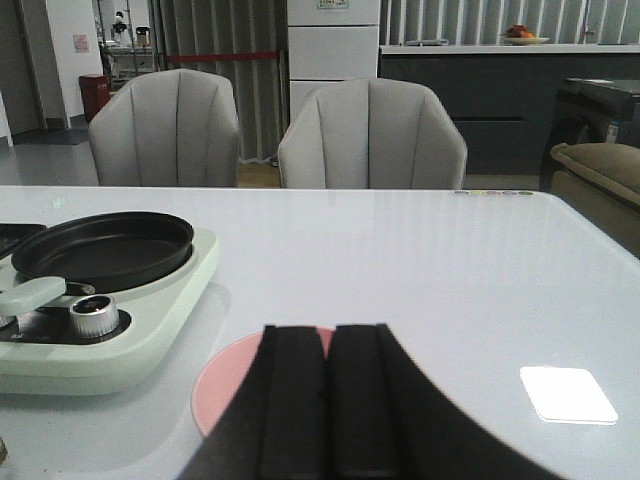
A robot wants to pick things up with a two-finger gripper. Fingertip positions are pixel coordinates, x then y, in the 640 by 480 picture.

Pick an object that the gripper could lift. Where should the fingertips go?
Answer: [[54, 331], [132, 313]]

